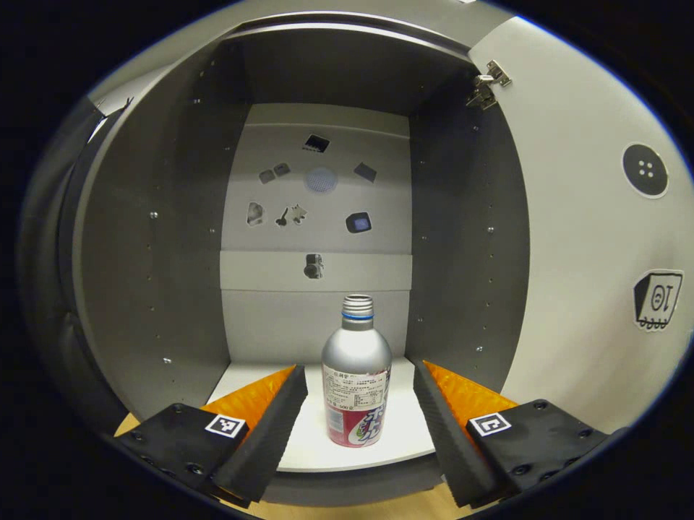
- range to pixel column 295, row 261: 406 millimetres
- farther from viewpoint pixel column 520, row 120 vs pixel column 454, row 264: Pixel column 454, row 264
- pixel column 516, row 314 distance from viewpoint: 184 millimetres
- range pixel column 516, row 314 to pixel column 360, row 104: 531 millimetres
